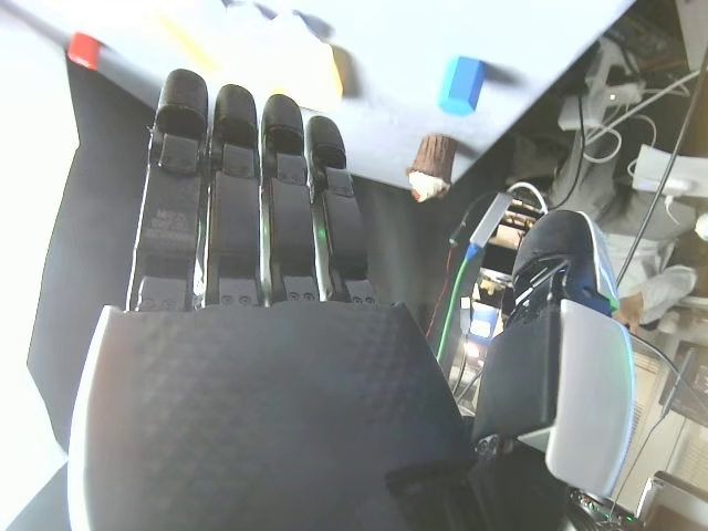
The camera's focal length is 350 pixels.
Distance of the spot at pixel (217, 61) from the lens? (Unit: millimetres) It's roughly 401 millimetres from the lens.
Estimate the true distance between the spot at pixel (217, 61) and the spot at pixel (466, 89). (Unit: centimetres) Approximately 29.8 centimetres.
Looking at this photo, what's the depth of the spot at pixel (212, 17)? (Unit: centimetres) Approximately 31.7 centimetres.
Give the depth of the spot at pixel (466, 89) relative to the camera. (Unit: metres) Approximately 0.281 metres.
